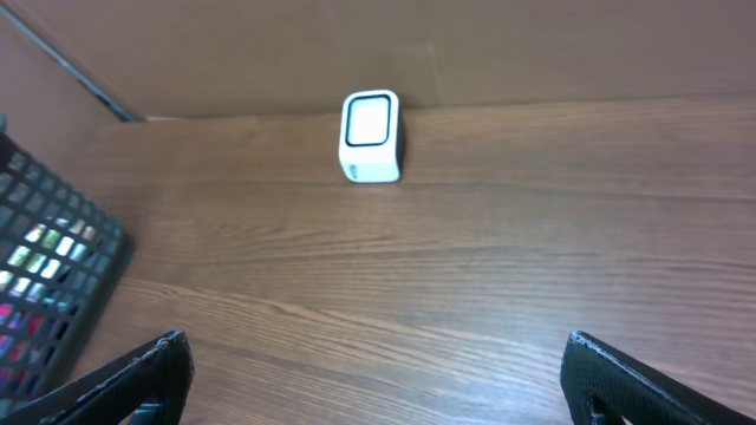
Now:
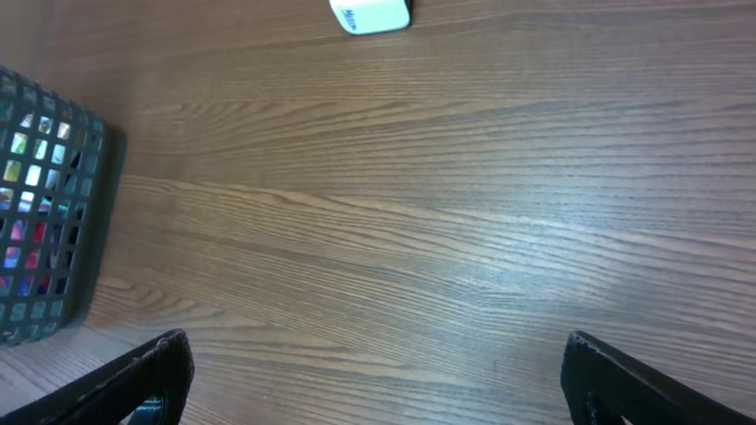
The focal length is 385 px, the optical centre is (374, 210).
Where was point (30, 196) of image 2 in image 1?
[39, 287]
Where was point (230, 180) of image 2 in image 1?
[231, 289]
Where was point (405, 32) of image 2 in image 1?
[395, 185]
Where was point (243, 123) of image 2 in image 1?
[251, 241]
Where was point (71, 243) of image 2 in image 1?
[57, 339]
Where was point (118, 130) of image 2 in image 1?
[131, 237]
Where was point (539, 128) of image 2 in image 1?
[496, 265]
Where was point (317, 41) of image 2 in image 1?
[323, 184]
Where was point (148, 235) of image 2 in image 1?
[137, 336]
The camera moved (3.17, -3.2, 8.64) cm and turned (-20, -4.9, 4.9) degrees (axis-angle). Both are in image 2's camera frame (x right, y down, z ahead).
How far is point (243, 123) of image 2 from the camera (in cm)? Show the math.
In image 1: (251, 241)
Lens distortion: small
With the camera's turn undone = (251, 241) rotated by (20, 4.9, -4.9) degrees = (281, 114)
Disparity in x = 281 - 243 = 38 px
Pixels from centre = 281 - 374 = -93 px
Depth = (focal length * move right - pixels from centre * move ahead) / disparity = (385 * 3.17 - (-93) * 8.64) / 38 = (1220.45 - (-803.52)) / 38 = 2023.97 / 38 = 53.3 cm
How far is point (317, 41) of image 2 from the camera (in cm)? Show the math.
In image 1: (323, 184)
Lens distortion: small
With the camera's turn undone = (323, 184) rotated by (20, 4.9, -4.9) degrees = (345, 44)
Disparity in x = 345 - 317 = 28 px
Pixels from centre = 345 - 374 = -29 px
Depth = (focal length * move right - pixels from centre * move ahead) / disparity = (385 * 3.17 - (-29) * 8.64) / 28 = (1220.45 - (-250.56)) / 28 = 1471.01 / 28 = 52.5 cm
